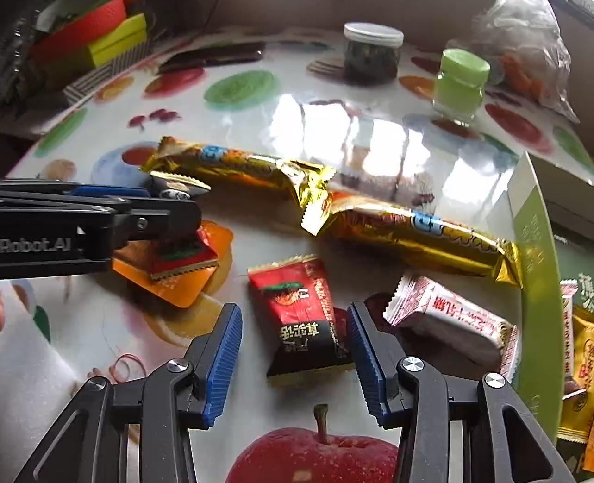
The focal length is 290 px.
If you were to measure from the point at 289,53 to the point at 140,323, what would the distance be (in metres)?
0.383

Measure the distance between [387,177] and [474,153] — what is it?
0.098m

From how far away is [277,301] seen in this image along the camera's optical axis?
122 millimetres

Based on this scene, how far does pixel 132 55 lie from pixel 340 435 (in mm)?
638

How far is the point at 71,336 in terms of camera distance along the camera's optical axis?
0.121 metres

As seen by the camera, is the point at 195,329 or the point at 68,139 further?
the point at 68,139

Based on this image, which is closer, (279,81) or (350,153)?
(350,153)

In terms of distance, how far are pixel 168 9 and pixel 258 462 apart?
0.771 metres

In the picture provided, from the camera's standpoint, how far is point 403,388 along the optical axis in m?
0.072

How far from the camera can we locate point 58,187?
116 mm

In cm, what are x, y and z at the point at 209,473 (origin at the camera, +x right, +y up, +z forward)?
(-3.6, -9.9, 8.8)

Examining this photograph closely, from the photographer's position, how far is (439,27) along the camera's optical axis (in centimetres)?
36.6

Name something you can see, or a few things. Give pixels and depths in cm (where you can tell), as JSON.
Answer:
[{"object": "green jar", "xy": [462, 83], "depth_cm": 20.3}, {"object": "plastic bag", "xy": [524, 41]}, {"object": "green box", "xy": [534, 254], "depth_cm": 12.0}, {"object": "dark jar", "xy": [374, 55], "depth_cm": 25.6}, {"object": "white-and-red wrapped bar", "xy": [455, 324], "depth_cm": 10.4}]

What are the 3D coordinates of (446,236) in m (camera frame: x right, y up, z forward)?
(0.073, 0.002, 0.126)

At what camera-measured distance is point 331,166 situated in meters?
0.190

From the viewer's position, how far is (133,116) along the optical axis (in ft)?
0.844

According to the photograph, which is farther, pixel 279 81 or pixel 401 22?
pixel 401 22

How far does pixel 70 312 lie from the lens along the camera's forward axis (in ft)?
0.426
